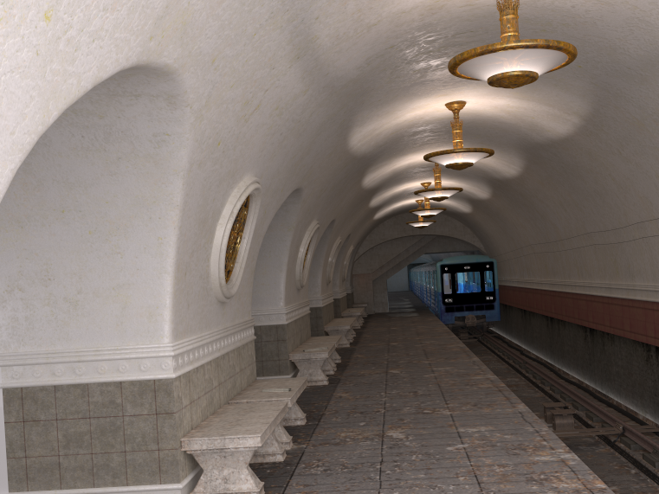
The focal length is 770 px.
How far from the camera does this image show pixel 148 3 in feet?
12.0

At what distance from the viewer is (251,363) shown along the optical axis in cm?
875

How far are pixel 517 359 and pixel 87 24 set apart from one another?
61.7 feet

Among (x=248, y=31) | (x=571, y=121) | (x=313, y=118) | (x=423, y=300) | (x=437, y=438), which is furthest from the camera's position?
(x=423, y=300)

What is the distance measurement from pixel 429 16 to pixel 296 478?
4.22 m

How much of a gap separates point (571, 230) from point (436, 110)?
5604 mm

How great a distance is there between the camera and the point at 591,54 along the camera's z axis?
7.94 m

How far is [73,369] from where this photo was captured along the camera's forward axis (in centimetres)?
577

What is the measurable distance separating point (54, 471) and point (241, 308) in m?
2.99

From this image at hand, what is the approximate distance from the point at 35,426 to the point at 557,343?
15.4 m

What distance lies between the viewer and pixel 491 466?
621 cm

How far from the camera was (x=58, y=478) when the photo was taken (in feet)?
18.9

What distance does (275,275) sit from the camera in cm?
1171

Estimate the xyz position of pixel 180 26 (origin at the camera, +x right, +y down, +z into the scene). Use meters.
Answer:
(-0.77, -1.15, 4.10)

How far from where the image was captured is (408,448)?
708 centimetres

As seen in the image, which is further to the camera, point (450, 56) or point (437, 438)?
point (450, 56)

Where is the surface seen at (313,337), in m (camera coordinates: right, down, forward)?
(-0.31, 1.74, 14.66)

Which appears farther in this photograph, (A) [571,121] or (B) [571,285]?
(B) [571,285]

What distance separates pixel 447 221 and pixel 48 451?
25.2m

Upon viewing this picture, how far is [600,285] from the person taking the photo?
14.2 m

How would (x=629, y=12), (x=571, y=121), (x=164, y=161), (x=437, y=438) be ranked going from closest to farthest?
1. (x=164, y=161)
2. (x=629, y=12)
3. (x=437, y=438)
4. (x=571, y=121)

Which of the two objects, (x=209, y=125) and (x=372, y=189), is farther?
(x=372, y=189)

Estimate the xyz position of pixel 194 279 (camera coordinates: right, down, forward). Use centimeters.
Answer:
(-110, 26, 634)
